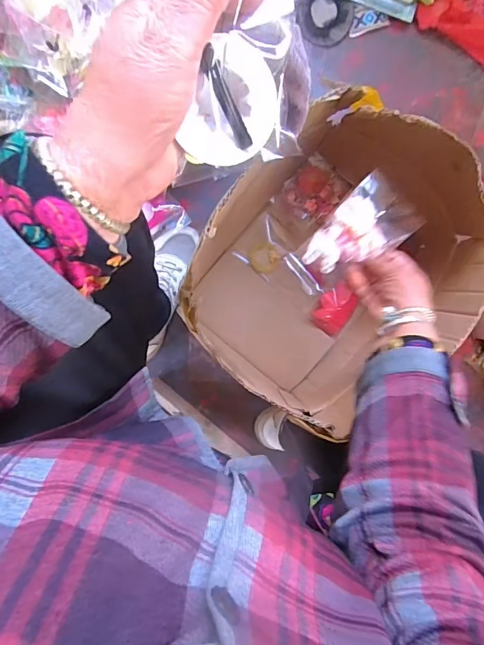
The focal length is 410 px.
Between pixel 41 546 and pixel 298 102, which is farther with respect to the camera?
pixel 298 102

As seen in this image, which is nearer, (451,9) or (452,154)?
(452,154)

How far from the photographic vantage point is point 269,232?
748mm

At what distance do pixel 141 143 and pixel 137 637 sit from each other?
0.696ft

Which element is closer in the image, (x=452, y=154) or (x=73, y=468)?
(x=73, y=468)

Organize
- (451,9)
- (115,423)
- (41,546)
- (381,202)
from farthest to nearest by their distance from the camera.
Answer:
(451,9), (381,202), (115,423), (41,546)

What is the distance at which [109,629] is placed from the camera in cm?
15.5

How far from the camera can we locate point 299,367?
755mm

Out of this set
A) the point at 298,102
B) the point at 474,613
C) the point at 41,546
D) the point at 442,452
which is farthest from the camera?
the point at 442,452

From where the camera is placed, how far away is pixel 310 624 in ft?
0.644

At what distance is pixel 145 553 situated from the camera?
0.187 metres

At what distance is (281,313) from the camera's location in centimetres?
74.4

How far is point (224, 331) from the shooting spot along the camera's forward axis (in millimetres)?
733

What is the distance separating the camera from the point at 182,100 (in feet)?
0.667

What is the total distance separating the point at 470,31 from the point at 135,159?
799mm

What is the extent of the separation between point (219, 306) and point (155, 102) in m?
0.542

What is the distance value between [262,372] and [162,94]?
0.585 meters

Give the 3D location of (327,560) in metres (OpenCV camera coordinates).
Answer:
(0.053, 0.146, 0.247)

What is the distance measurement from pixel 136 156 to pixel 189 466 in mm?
183

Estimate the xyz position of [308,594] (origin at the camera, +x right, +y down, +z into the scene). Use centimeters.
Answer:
(3.5, 14.5, 21.4)

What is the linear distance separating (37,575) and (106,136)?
0.606 feet

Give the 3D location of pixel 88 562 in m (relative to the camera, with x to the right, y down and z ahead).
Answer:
(-0.063, 0.099, 0.168)

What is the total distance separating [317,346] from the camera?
752 millimetres
